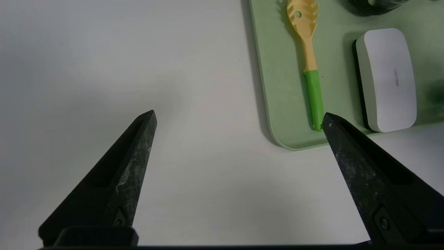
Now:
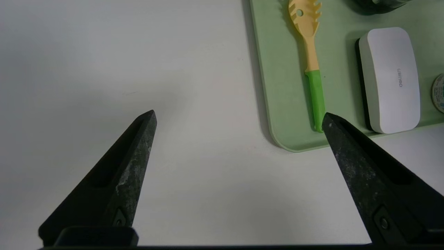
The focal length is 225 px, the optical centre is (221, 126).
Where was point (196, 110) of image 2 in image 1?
[197, 110]
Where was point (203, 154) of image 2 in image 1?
[204, 152]
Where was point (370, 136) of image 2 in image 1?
[368, 135]
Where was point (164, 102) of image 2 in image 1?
[165, 102]
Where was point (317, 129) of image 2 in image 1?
[315, 128]
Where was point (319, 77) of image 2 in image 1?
[317, 77]
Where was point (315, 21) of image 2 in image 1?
[313, 22]
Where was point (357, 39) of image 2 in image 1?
[354, 40]
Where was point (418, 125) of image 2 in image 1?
[415, 124]
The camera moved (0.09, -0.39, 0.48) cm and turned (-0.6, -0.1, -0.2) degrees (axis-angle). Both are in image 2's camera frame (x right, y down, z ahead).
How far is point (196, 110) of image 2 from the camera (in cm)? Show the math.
Same point in image 1: (197, 110)
Lens distortion: small
Corrected for the turn = (197, 110) rotated by (0.6, 0.1, 0.2) degrees = (197, 108)
Parallax in y = 108 − 110 = -2 px, too small to triangulate
Depth ≈ 25.5 cm
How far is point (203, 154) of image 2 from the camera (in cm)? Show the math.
Same point in image 1: (204, 152)
Lens distortion: small
Corrected for the turn = (204, 152) rotated by (0.6, 0.1, 0.2) degrees = (204, 150)
Parallax in y = 150 − 154 = -4 px, too small to triangulate
Depth ≈ 25.6 cm
